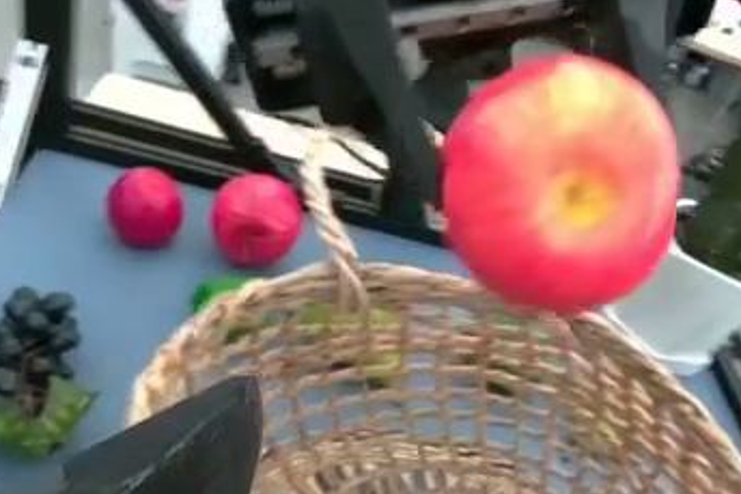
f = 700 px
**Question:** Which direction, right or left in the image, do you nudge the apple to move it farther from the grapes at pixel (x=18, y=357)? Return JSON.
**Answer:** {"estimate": "right"}

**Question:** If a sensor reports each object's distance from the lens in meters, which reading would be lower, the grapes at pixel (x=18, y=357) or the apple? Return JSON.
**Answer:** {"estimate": "the apple"}

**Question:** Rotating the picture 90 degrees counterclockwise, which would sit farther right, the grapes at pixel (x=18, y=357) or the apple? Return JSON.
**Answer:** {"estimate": "the grapes"}

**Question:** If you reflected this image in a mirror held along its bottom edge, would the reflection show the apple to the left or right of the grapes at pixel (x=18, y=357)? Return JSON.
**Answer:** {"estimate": "right"}

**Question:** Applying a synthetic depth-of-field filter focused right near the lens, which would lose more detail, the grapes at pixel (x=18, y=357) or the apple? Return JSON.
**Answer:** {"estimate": "the grapes"}

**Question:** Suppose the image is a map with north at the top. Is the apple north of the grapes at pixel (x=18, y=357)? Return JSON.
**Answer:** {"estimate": "yes"}

